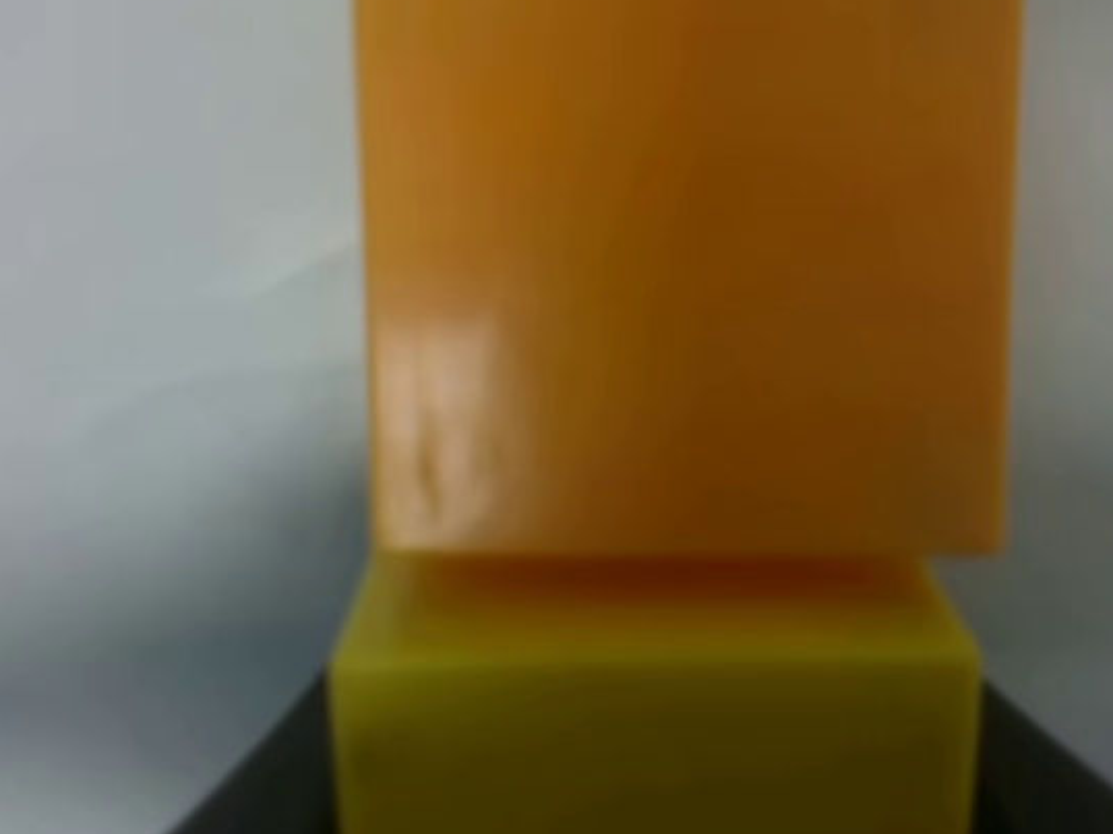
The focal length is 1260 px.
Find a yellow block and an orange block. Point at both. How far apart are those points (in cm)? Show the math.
Yellow block: pixel (733, 683), depth ~ 9.3 cm
Orange block: pixel (687, 141), depth ~ 9.2 cm
Gap across the image ~ 4.0 cm
Depth gap = 9.3 - 9.2 = 0.1 cm
Straight-line distance = sqrt(gap across the image**2 + depth gap**2) = sqrt(4.0**2 + 0.1**2) = 4.0 cm
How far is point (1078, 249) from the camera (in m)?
0.127
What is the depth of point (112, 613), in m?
0.139
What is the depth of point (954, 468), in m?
0.094
